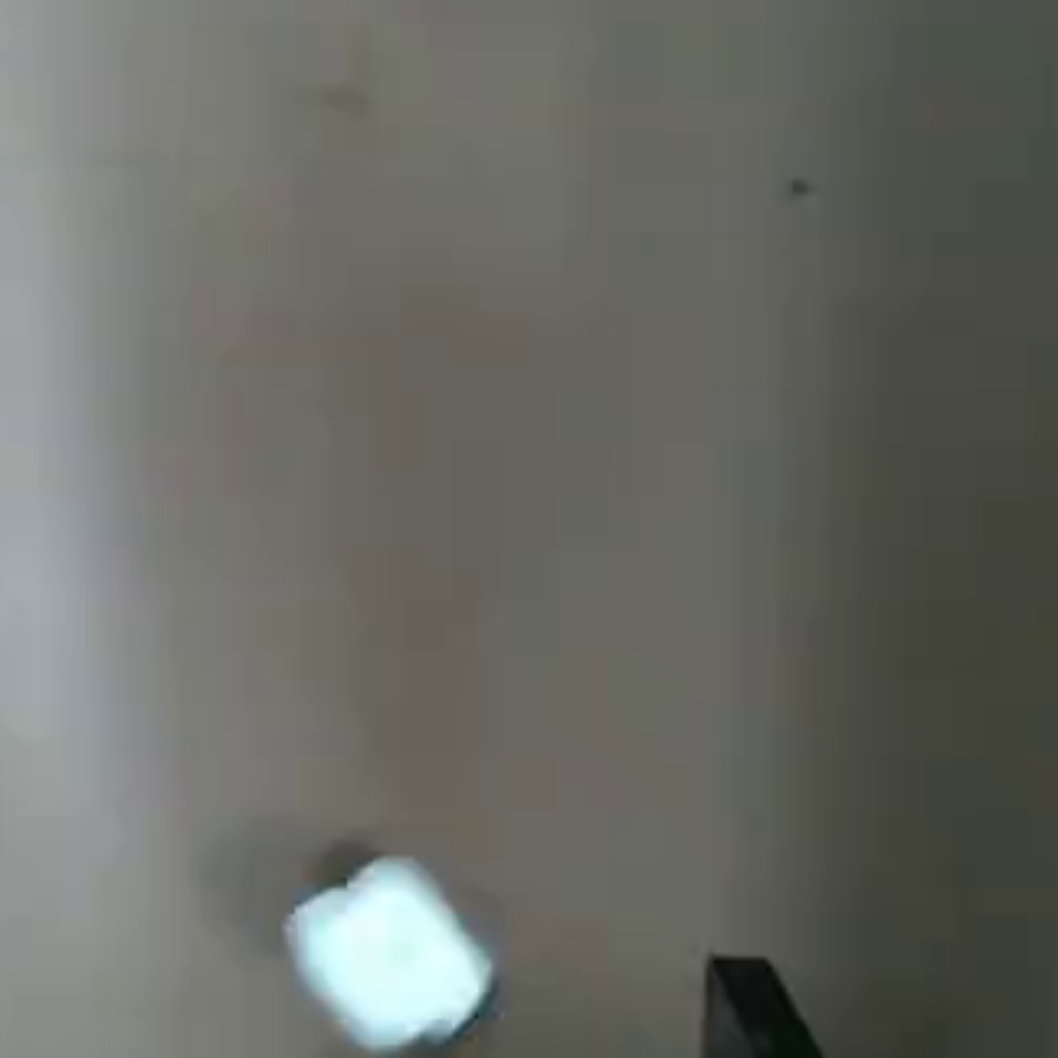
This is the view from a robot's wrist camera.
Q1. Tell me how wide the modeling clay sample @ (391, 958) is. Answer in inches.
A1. I'd say 1.5 in.

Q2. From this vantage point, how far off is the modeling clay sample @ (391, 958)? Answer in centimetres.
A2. Estimated at 29.6 cm.

